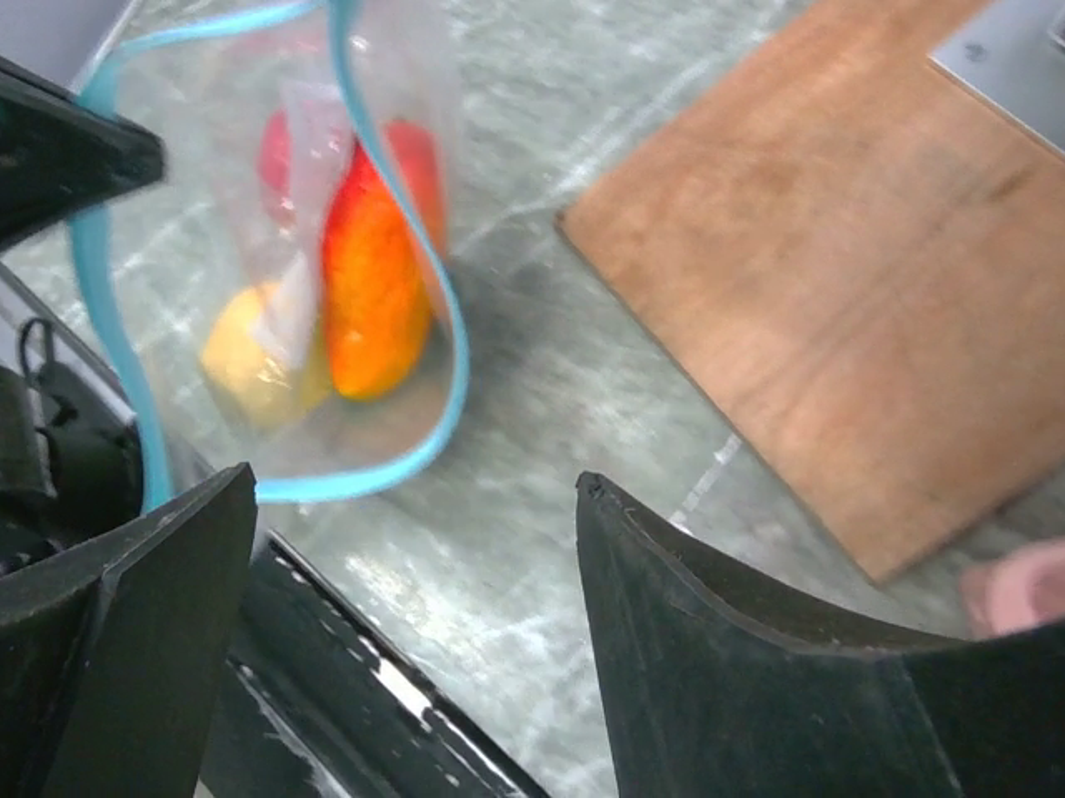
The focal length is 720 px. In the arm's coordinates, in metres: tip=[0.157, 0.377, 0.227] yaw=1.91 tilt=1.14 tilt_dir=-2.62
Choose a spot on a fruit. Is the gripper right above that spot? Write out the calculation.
Fruit: at (375, 266)
Spot straight below the gripper: (595, 534)
Error right in the image ≈ -0.059 m
Error up in the image ≈ 0.097 m
Image right, in the arm's axes = (cos(yaw), sin(yaw)) = (cos(1.91), sin(1.91)) = (-0.333, 0.943)
Image up, in the arm's axes = (-sin(yaw), cos(yaw)) = (-0.943, -0.333)
Move = error right × image right + error up × image up = -0.059 × (-0.333, 0.943) + 0.097 × (-0.943, -0.333) = (-0.072, -0.088) m
Target = tip + move = (0.157, 0.377) + (-0.072, -0.088) = (0.085, 0.289) m
Distance to move = √((-0.072)² + (-0.088)²) = 0.114 m
Lined up (within 0.02 m)? 0.114 ≥ 0.02, so no
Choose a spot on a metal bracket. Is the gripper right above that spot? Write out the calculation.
Metal bracket: at (1040, 54)
Spot straight below the gripper: (595, 534)
Error right in the image ≈ 0.200 m
Error up in the image ≈ 0.196 m
Image right, in the arm's axes = (cos(yaw), sin(yaw)) = (cos(1.91), sin(1.91)) = (-0.333, 0.943)
Image up, in the arm's axes = (-sin(yaw), cos(yaw)) = (-0.943, -0.333)
Move = error right × image right + error up × image up = 0.200 × (-0.333, 0.943) + 0.196 × (-0.943, -0.333) = (-0.251, 0.123) m
Target = tip + move = (0.157, 0.377) + (-0.251, 0.123) = (-0.094, 0.500) m
Distance to move = √((-0.251)² + 0.123²) = 0.280 m
Lined up (within 0.02 m)? 0.280 ≥ 0.02, so no
